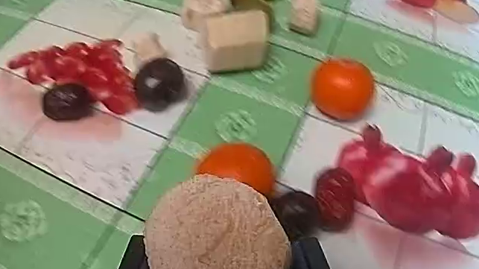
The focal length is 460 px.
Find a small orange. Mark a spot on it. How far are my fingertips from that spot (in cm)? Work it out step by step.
Where the fingertips would meet: at (222, 257), depth ≈ 12.9 cm
Small orange: at (237, 159), depth ≈ 19.0 cm
Ahead = object depth − fingertip depth = 19.0 − 12.9 = 6.1 cm
Right of the fingertips ≈ 0.6 cm
Down from the fingertips ≈ -2.4 cm
Distance = √(ahead² + right² + down²) = √(6.1² + 0.6² + (-2.4)²) = 6.6 cm
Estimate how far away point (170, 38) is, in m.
0.282
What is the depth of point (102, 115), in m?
0.240
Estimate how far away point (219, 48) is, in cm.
24.3
